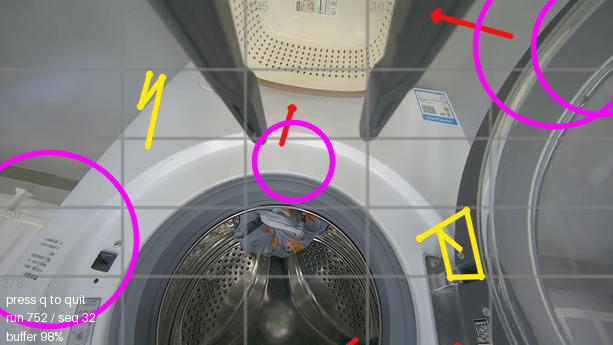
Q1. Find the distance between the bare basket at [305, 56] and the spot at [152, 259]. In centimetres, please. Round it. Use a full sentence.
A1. The estimated distance from the spot at [152, 259] to the bare basket at [305, 56] is 42 cm.

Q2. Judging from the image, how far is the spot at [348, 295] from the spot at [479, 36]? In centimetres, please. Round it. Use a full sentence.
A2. The vector from the spot at [348, 295] to the spot at [479, 36] has a length of 58 cm.

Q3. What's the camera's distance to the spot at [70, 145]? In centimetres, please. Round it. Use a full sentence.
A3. Along the camera's viewing axis, the spot at [70, 145] is 89 cm out.

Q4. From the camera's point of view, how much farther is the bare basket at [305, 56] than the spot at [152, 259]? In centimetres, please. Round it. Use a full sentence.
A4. Along the optical axis, the bare basket at [305, 56] is offset behind the spot at [152, 259] by 19 cm.

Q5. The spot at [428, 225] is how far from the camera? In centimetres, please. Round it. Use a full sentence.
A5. The spot at [428, 225] appears at a camera distance of 31 cm.

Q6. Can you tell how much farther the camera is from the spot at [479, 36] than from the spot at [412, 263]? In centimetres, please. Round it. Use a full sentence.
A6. The spot at [479, 36] is more remote from the camera than the spot at [412, 263] by 15 cm.

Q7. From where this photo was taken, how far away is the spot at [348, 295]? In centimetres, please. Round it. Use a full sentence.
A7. The estimated depth of the spot at [348, 295] from the camera is 51 cm.

